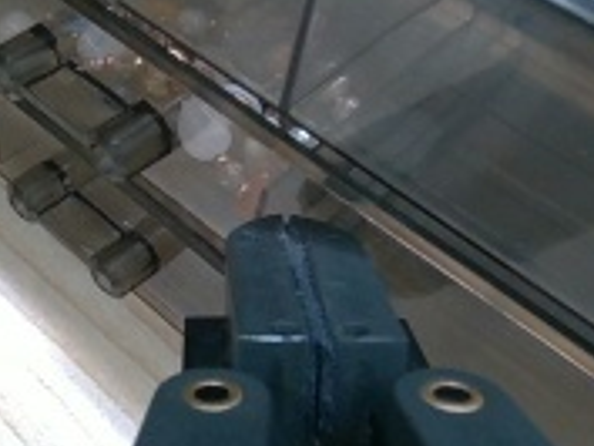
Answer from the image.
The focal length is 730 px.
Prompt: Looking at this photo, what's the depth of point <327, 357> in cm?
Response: 7.0 cm

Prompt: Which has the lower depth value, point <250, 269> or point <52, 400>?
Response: point <250, 269>

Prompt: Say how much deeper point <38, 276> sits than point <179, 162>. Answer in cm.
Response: 3.8 cm

